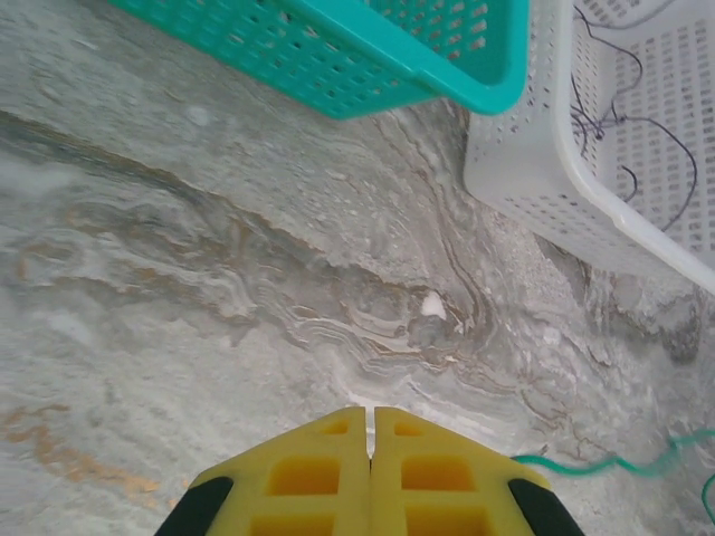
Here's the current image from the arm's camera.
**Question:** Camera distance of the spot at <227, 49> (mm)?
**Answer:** 212

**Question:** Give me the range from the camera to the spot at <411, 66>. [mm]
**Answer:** 161

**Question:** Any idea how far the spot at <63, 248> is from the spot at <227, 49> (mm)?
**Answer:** 119

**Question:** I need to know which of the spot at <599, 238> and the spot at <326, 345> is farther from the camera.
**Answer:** spot at <599, 238>

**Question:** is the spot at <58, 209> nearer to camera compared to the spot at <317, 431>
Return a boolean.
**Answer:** false

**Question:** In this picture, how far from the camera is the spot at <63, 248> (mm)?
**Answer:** 178

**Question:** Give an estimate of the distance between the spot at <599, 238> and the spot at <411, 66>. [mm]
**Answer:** 211

